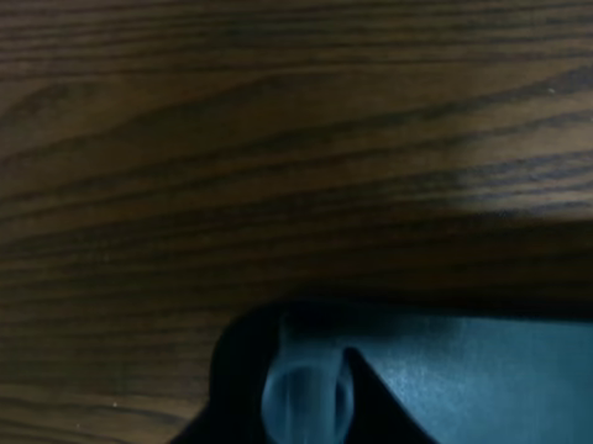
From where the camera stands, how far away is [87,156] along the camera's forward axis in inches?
5.98

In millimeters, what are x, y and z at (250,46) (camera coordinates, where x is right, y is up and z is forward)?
(-16, 61, 140)

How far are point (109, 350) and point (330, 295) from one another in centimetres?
9.1

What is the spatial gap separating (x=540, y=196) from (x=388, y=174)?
0.050 metres

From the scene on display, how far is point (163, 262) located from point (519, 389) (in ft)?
0.441

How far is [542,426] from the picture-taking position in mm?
135

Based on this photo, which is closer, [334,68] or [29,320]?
[334,68]

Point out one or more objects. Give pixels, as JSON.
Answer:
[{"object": "test tube", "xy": [308, 389]}]

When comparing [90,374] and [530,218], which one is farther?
[90,374]

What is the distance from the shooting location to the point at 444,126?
132mm

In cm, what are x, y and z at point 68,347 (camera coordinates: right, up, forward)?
(-9.1, -5.0, 16.0)

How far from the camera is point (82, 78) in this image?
150 millimetres

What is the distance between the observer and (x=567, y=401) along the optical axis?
13.3cm

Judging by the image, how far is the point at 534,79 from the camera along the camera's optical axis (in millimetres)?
127

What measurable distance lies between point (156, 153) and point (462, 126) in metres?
0.108

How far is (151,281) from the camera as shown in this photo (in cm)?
15.2

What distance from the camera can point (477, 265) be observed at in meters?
0.134

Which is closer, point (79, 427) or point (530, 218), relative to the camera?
point (530, 218)
